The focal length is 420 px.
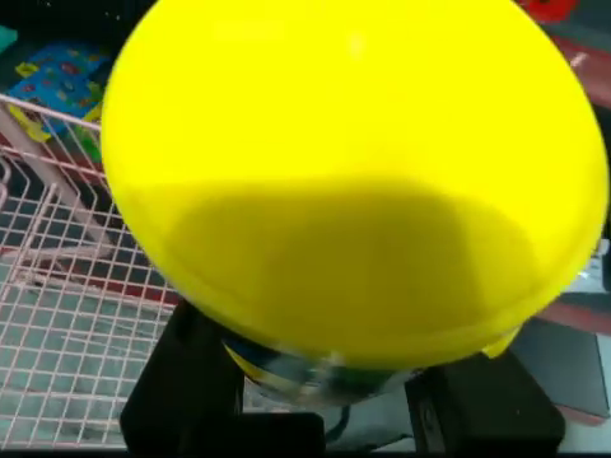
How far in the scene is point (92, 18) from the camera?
0.746m

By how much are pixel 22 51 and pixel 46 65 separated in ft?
0.207

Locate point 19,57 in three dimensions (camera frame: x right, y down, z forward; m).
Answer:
(-0.527, -0.316, 0.735)

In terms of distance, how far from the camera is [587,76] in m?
0.382

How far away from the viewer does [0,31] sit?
2.423 ft

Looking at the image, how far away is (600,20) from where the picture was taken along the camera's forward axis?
39.2 centimetres

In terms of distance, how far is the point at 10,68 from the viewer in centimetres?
71.9

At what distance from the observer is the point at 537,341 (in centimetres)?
117.1

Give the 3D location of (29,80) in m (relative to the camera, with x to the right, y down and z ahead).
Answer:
(-0.490, -0.264, 0.710)

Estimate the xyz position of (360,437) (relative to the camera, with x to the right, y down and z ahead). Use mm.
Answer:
(141, 535, 1052)

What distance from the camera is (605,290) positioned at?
0.791 meters

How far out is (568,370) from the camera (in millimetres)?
1160

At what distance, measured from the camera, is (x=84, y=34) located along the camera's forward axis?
0.772m
